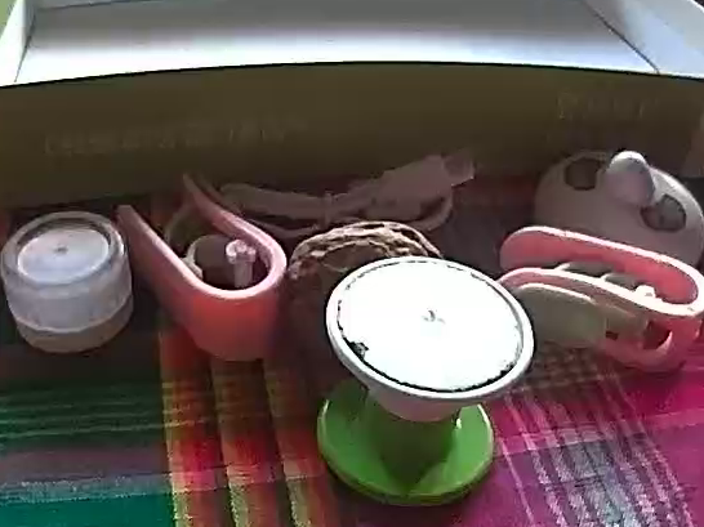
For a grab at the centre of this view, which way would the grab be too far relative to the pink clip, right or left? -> Right.
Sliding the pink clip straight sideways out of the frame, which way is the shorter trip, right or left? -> Left.
